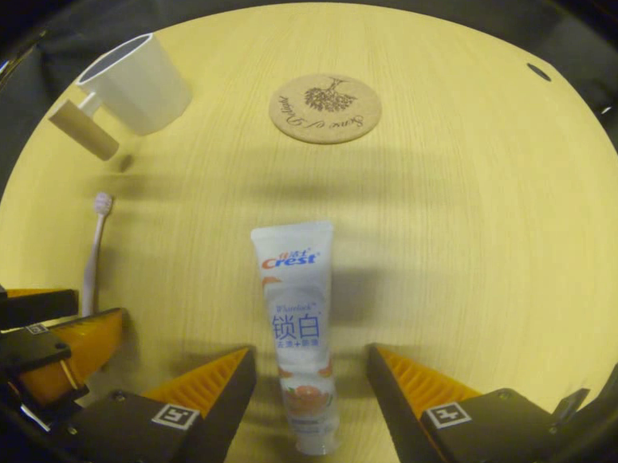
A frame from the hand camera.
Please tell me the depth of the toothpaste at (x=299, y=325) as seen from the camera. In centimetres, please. 12.9 cm
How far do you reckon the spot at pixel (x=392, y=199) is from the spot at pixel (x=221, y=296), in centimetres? 13.7 cm
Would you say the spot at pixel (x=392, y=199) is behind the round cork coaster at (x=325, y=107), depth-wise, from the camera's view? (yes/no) no
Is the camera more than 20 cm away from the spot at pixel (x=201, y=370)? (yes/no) no
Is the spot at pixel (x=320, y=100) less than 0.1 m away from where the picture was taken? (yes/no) no
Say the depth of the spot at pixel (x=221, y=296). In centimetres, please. 15.9 cm
